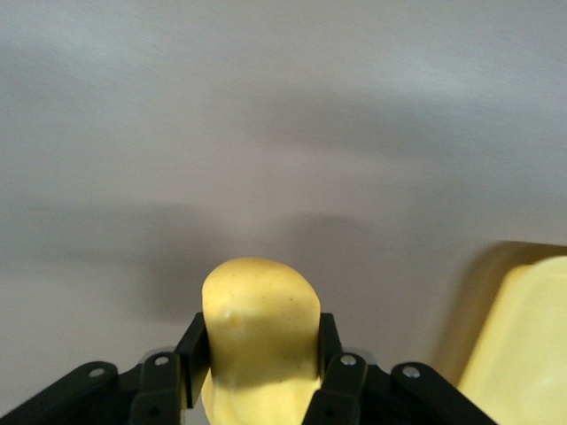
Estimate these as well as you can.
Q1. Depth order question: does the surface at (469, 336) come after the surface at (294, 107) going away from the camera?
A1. yep

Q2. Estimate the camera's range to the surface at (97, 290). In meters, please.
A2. 0.238 metres

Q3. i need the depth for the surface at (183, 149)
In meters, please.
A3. 0.208 metres

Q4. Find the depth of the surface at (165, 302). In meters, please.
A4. 0.245 metres

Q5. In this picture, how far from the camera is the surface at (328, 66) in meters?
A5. 0.197 metres

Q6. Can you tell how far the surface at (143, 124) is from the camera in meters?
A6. 0.202 metres

